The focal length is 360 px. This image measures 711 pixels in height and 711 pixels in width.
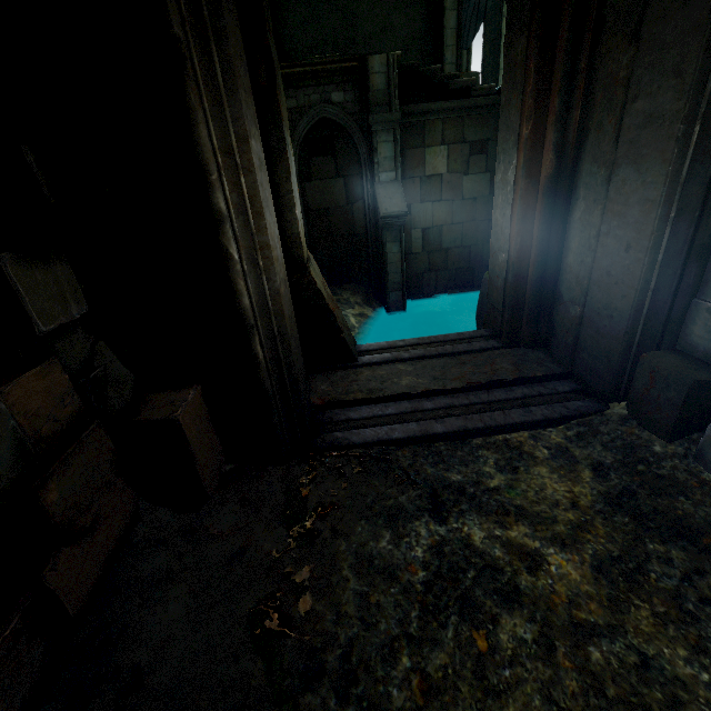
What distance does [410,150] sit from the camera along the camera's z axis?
369 inches

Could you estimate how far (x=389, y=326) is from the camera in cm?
990

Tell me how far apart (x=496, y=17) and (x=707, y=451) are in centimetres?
1769

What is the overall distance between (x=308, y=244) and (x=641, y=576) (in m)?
9.72

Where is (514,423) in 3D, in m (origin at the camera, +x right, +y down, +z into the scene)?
(1.27, 0.54, 2.83)

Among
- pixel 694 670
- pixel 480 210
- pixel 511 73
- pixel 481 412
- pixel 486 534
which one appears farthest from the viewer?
pixel 480 210

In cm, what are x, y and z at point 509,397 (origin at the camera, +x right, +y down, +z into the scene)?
(135, 37, 312)

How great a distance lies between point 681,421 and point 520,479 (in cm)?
106

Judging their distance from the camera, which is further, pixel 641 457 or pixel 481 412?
pixel 481 412

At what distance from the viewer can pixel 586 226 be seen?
2.96 m

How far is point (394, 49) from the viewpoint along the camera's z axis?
10.6 m

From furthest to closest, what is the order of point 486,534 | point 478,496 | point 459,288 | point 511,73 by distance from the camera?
point 459,288
point 511,73
point 478,496
point 486,534

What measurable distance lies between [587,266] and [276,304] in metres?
2.60

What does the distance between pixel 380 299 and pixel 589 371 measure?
8092 millimetres

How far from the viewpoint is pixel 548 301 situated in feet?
11.8

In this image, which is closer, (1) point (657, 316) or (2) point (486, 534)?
(2) point (486, 534)

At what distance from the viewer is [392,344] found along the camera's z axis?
4.28 metres

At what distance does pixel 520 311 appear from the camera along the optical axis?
383cm

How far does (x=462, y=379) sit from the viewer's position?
3418mm

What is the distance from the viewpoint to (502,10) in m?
13.1

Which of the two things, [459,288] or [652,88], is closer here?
[652,88]

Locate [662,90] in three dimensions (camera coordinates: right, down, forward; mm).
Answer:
(1824, -1574, 2111)

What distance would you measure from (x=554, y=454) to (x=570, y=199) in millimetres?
2220
